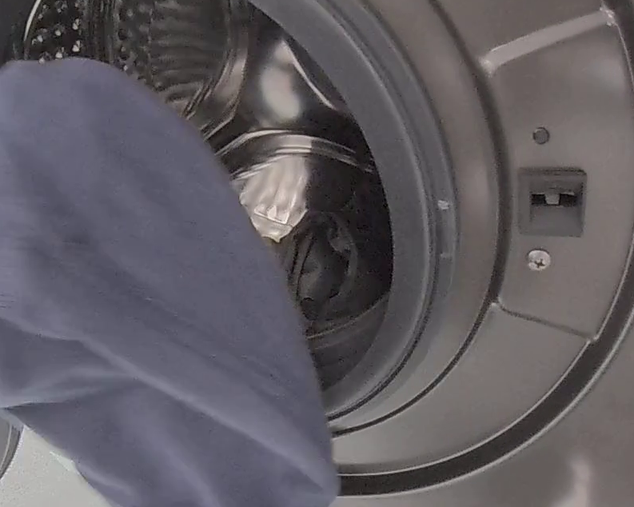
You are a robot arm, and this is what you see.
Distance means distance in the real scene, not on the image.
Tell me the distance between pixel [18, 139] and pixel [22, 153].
Close to 0.5cm.
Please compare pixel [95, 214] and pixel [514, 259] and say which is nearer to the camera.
The closer one is pixel [95, 214].
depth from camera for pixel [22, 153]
Somewhere near 9.2cm.
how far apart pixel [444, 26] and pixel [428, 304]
10.0cm
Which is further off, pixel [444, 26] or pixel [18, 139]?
Probably pixel [444, 26].
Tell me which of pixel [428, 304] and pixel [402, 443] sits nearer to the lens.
Should be pixel [428, 304].
